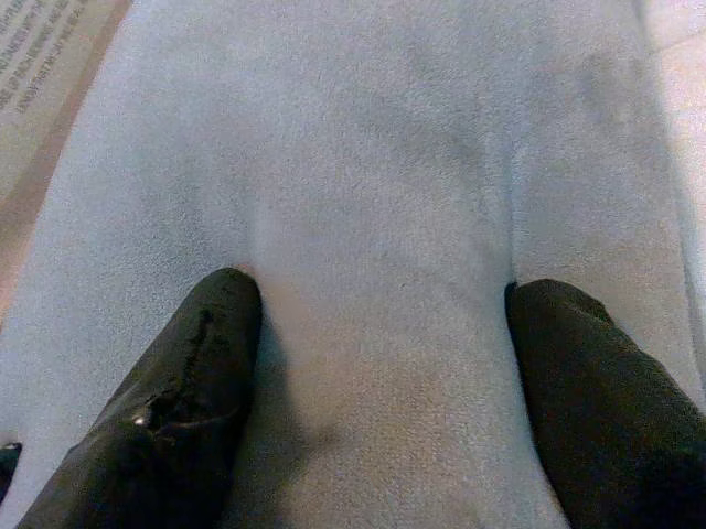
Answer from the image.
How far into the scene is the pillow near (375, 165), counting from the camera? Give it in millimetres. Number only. 98
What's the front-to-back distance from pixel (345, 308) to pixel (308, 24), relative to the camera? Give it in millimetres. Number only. 22
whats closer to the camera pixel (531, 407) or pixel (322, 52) pixel (531, 407)
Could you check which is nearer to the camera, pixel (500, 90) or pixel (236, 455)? pixel (236, 455)
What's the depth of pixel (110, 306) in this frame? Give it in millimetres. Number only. 97
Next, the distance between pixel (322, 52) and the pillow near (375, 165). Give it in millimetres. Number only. 33
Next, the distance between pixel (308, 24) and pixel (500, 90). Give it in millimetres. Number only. 49
